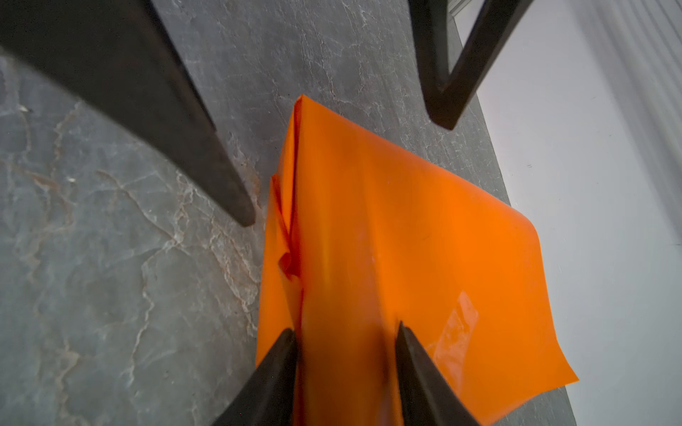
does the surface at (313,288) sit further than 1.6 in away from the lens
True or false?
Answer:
True.
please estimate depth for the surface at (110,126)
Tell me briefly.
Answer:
Roughly 4.8 in from the viewpoint.
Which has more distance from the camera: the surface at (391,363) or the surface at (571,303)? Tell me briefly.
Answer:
The surface at (571,303), by depth.
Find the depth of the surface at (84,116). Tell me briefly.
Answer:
Estimated at 4.6 in.
